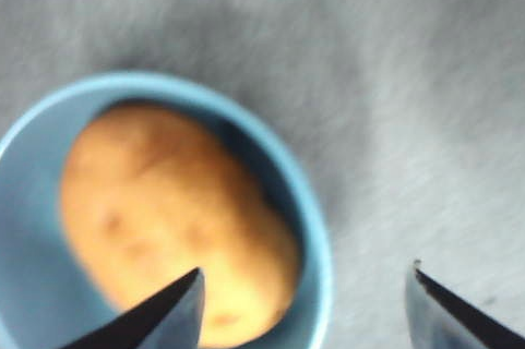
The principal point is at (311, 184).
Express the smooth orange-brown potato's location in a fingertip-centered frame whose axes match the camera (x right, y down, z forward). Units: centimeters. (-4.5, -2.0, 1.5)
